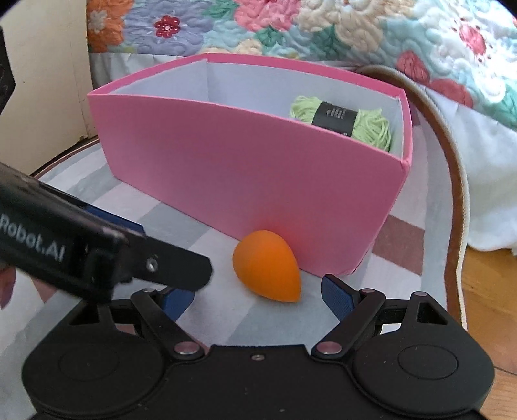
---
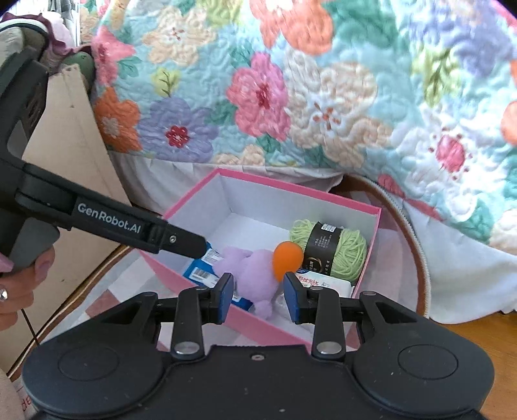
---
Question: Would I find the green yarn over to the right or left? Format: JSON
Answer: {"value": "right"}

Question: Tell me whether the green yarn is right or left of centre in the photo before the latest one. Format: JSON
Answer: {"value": "right"}

